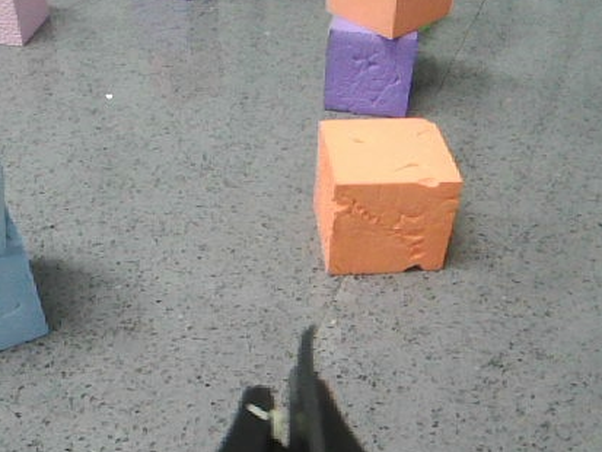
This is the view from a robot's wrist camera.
1. How far does pixel 226,127 lie from the point of view of this shot?
About 49.3 cm from the camera.
2. How far does pixel 532,347 lie from the point of view of this shot?
About 34.8 cm from the camera.
3. How far does pixel 542,352 lie from the point of view of this shot?
About 34.6 cm from the camera.
4. How far does pixel 497,159 lie from the point of view of this shot?
About 47.5 cm from the camera.
5. How far does pixel 31,257 lie from the point of view of this shot?
About 38.3 cm from the camera.
6. How far does pixel 373,414 lie from the point of view of this shot?
About 31.3 cm from the camera.
7. What's the camera's distance to pixel 372,438?
Looks like 30.4 cm.
